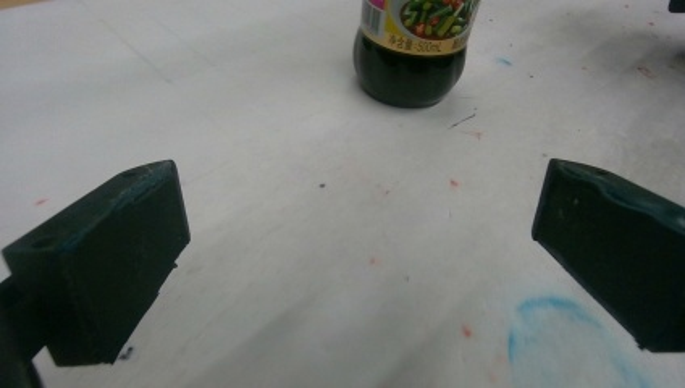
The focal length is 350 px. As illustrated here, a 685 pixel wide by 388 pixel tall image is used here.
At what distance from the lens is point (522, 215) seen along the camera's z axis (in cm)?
21.0
